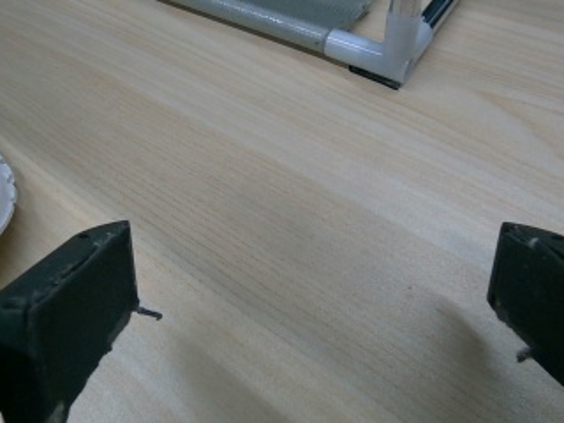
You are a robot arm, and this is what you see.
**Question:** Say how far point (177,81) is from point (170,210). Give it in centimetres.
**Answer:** roughly 6.7 centimetres

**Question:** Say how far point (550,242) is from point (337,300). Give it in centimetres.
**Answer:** roughly 5.6 centimetres

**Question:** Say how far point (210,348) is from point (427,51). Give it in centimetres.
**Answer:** roughly 14.6 centimetres

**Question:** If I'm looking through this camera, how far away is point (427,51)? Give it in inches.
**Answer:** roughly 6.4 inches

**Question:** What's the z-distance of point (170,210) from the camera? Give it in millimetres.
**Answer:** roughly 133 millimetres

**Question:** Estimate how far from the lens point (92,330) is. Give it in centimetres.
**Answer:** roughly 6.9 centimetres

